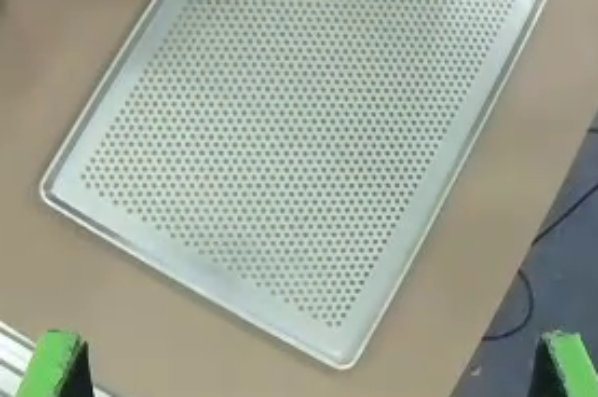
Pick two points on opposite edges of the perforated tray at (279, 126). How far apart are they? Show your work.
Real size ~ 30.6 cm
Opposite edges: (151, 5), (452, 180)
Apparent size = sqrt((452 - 151)**2 + (180 - 5)**2) = 348 px
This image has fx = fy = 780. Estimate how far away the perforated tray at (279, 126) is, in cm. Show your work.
Distance = focal length * real size / apparent size = 780 * 30.6 / 348 = 68.6 cm
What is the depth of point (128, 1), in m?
0.666
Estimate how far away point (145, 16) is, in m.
0.656
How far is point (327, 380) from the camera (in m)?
0.653
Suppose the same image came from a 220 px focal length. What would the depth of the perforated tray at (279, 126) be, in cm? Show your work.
Distance = focal length * real size / apparent size = 220 * 30.6 / 348 = 19.3 cm
